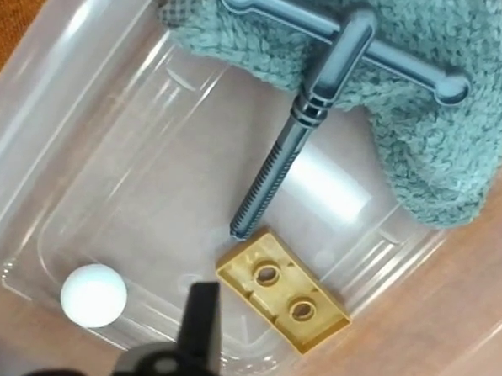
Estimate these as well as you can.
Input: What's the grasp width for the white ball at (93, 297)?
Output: Best guess: 4 centimetres.
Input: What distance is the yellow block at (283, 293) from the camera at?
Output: It's 37 centimetres away.
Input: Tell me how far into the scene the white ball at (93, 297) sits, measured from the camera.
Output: Roughly 36 centimetres.
